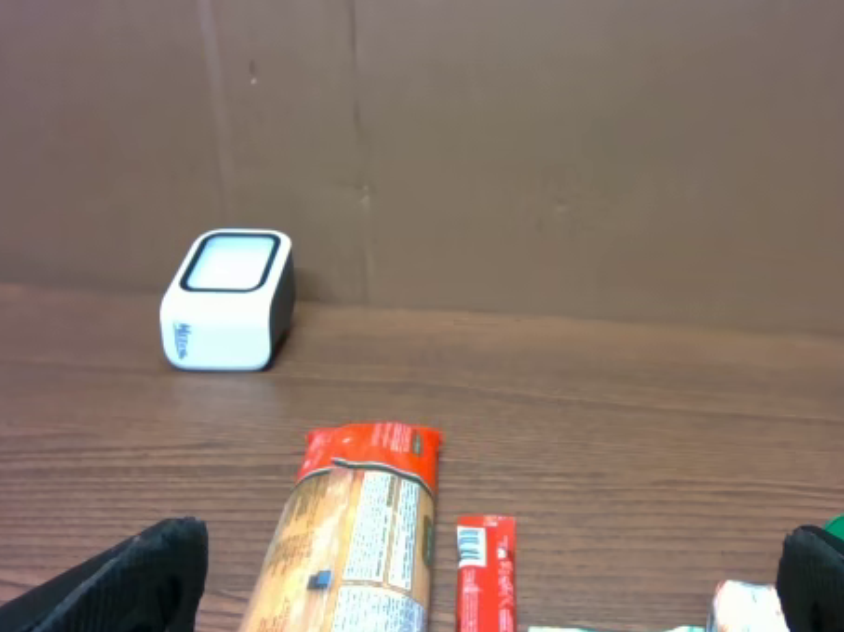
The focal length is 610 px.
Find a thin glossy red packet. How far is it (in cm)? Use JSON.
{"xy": [480, 592], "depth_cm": 30.0}
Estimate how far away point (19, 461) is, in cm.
39.5
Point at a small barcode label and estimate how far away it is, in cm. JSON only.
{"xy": [471, 536], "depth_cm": 33.8}
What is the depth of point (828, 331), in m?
0.618
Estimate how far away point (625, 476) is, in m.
0.400
